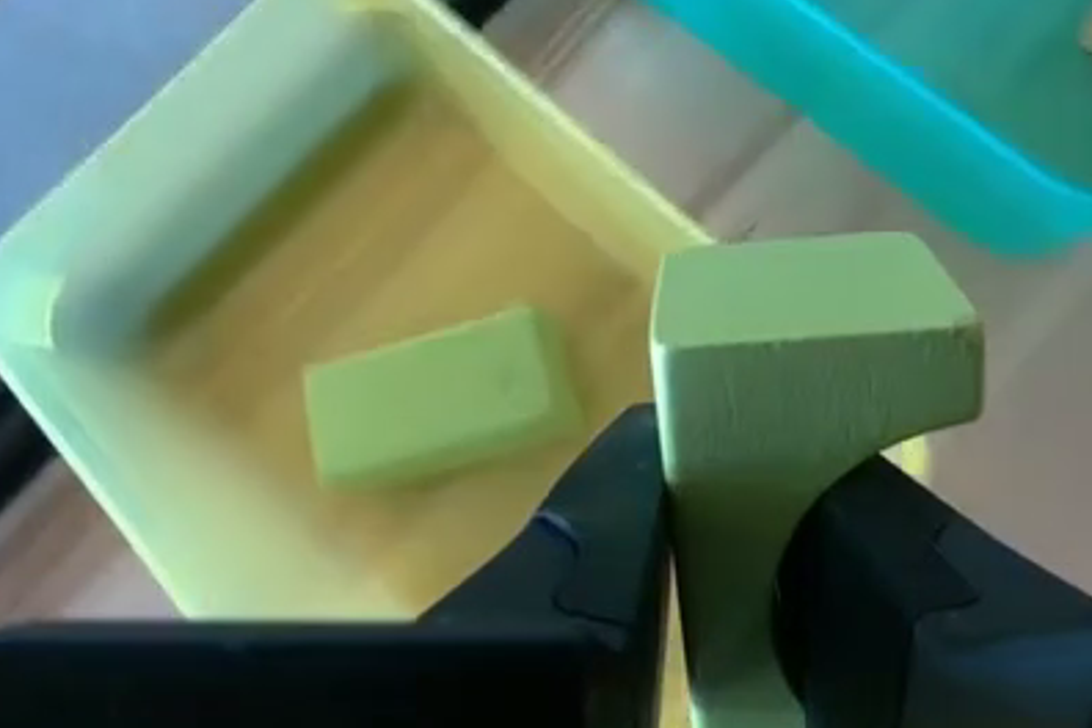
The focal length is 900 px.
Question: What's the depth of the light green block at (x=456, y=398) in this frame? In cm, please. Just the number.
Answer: 21

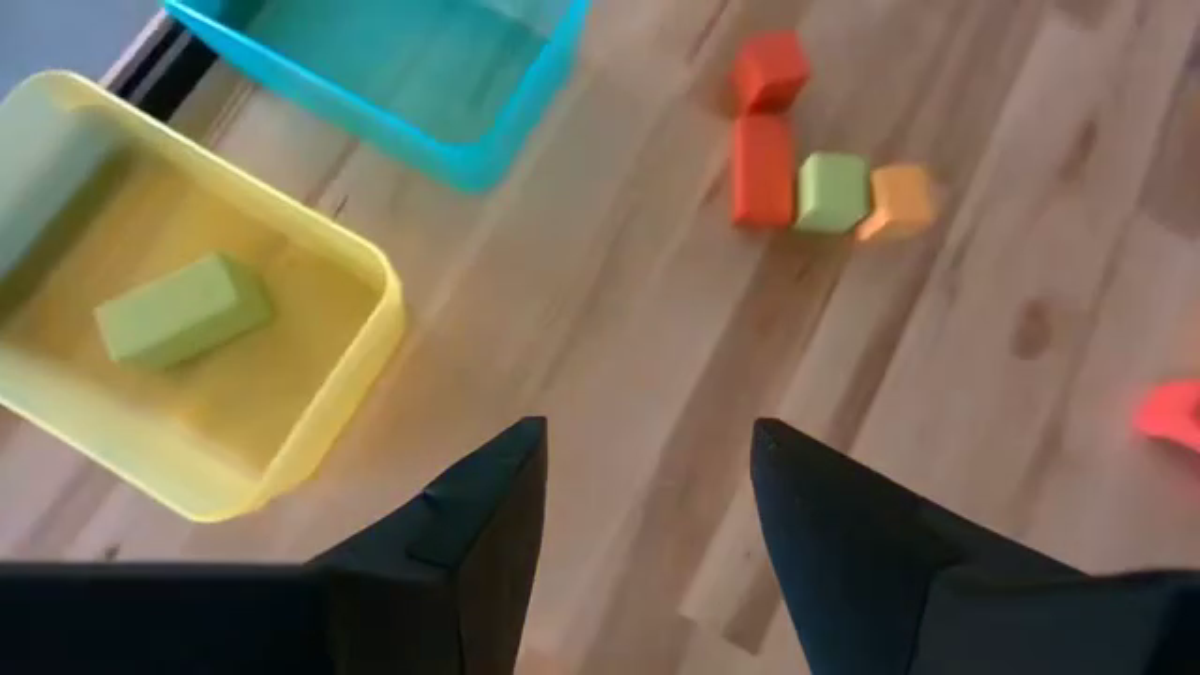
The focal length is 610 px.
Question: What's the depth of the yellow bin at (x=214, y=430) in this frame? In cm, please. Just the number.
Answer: 29

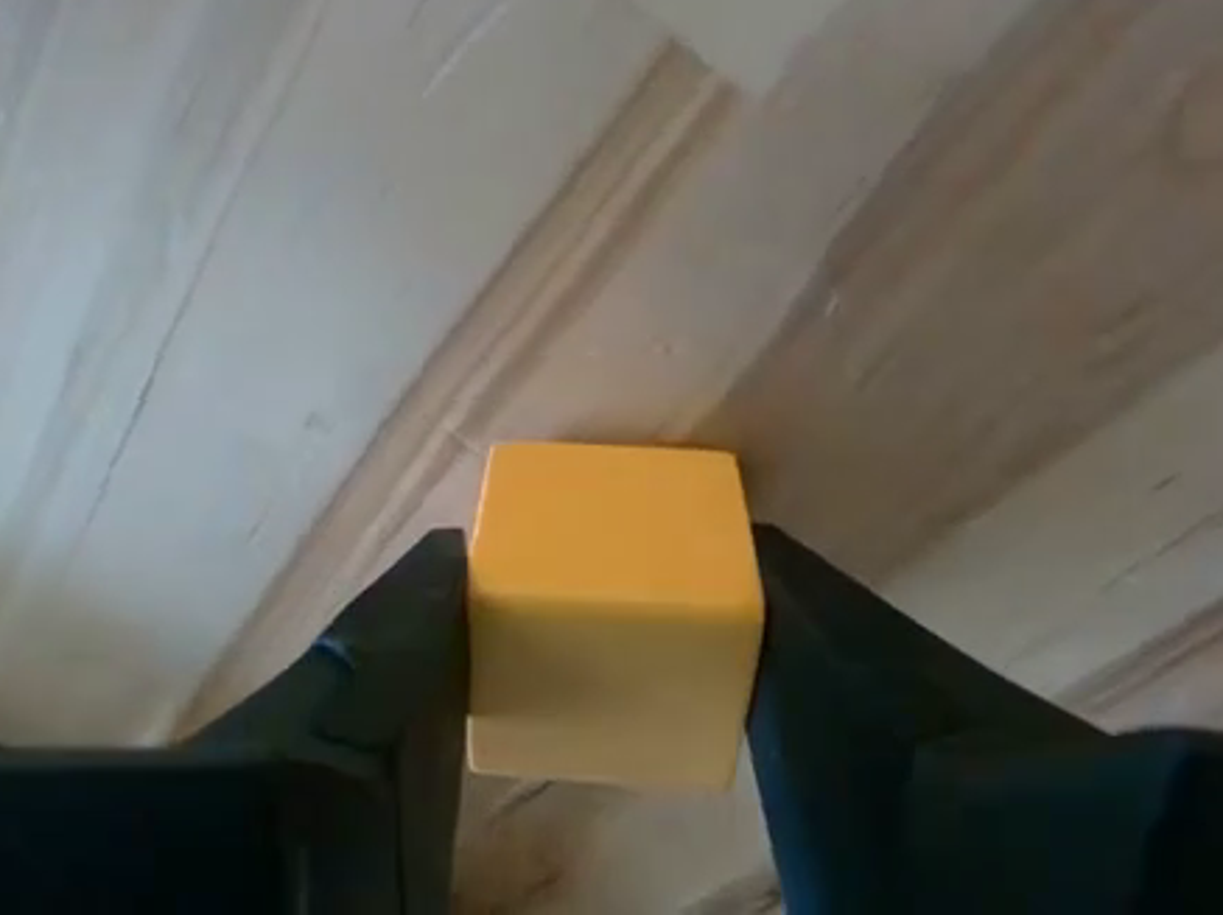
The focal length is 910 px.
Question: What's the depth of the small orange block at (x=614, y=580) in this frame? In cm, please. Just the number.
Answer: 9

